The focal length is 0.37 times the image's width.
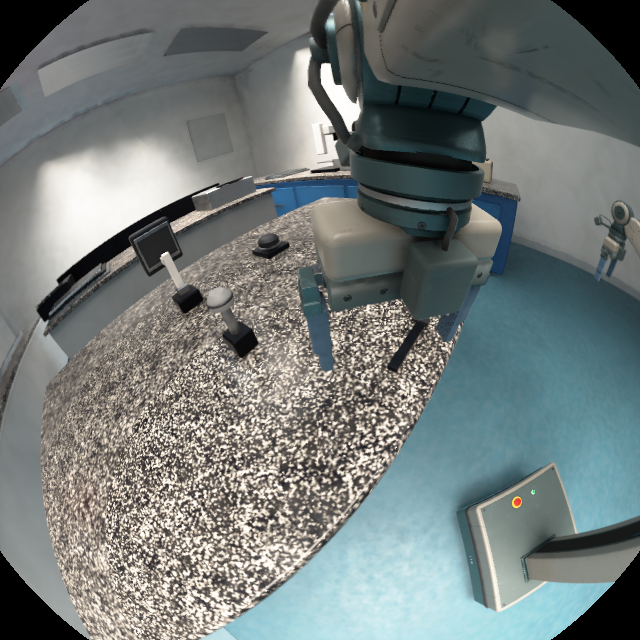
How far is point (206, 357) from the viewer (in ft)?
1.967

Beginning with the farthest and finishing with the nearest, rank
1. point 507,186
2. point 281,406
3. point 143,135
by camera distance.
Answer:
point 143,135 > point 507,186 > point 281,406

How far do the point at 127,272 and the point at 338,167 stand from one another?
2.680 meters

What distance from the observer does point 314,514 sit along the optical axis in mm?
290

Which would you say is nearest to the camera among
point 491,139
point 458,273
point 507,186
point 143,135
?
point 458,273

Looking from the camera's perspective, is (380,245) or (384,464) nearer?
(380,245)

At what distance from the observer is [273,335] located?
24.55 inches

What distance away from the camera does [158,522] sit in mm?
266

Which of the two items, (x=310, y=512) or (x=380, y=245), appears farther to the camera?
(x=310, y=512)

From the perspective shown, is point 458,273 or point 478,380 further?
point 478,380

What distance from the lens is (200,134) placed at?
3.370 m

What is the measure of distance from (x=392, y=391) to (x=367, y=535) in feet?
2.769

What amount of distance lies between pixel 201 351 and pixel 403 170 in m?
0.677

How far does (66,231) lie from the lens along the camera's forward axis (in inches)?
85.85

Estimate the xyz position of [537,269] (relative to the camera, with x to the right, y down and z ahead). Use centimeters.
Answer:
(250.1, -58.1, 188.2)

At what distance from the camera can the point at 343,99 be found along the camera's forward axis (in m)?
2.580

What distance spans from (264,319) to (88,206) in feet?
15.220

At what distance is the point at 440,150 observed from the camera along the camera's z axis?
7.0 cm

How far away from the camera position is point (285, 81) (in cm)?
276.3

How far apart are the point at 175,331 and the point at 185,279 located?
1.395ft

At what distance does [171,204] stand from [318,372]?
10.020 feet

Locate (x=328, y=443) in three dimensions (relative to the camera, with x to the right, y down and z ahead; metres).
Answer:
(0.015, 0.220, 0.385)

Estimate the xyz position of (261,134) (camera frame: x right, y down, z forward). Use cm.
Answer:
(-127.0, -402.8, 396.1)
